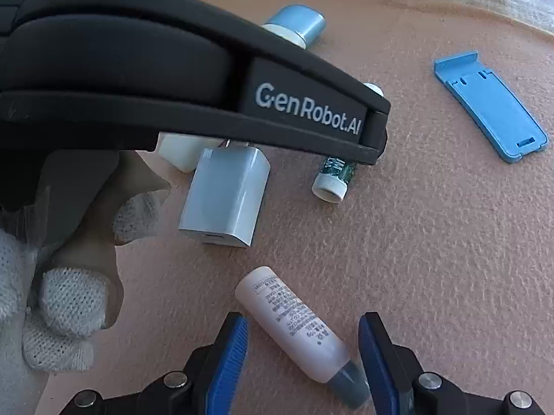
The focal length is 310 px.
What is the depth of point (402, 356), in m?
0.09
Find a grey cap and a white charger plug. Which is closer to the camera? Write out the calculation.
Grey cap: pixel (351, 385), depth ≈ 11.5 cm
White charger plug: pixel (227, 198), depth ≈ 14.2 cm
Depths: 11.5 < 14.2
Closer to the camera: grey cap
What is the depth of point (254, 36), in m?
0.04
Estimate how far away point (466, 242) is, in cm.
12.8
